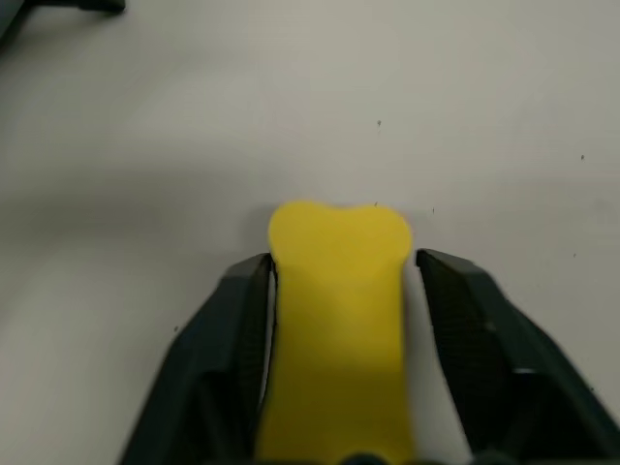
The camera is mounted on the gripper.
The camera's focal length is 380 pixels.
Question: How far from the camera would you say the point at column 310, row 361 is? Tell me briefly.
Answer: Approximately 0.086 m.

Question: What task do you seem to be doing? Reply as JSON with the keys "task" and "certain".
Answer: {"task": "grasping or holding a yellow object between the gripper's fingers", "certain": false}

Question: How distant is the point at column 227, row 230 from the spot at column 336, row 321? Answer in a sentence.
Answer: My estimate is 0.051 m.

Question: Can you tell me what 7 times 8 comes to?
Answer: 7 times 8 is 56.

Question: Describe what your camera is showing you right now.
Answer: A smooth yellow object with a slightly notched top sits between two dark gripper fingers, over a pale surface with a few small dark specks, and part of something dark shows in the top left corner.

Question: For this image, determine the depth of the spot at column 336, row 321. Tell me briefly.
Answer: Depth: 0.090 m.

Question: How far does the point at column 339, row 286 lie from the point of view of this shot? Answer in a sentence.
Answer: The camera is 0.095 m from the point at column 339, row 286.

